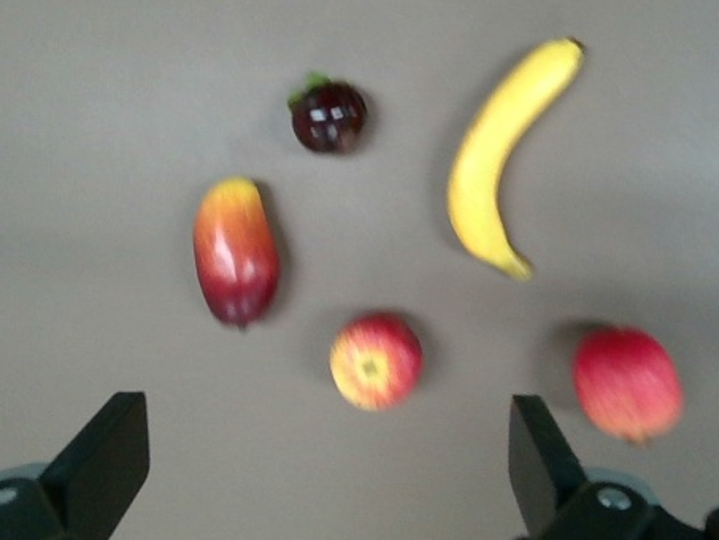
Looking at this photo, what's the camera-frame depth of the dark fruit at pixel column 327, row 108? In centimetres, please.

It's roughly 47.3 cm from the lens.

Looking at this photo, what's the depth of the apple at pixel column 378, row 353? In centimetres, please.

It's roughly 46.5 cm from the lens.

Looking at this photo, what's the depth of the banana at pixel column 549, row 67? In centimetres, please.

It's roughly 46.7 cm from the lens.

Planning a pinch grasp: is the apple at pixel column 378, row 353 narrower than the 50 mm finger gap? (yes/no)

no

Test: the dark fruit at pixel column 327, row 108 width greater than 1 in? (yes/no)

yes

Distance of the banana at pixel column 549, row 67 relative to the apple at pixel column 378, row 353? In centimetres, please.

About 25.3 cm apart.

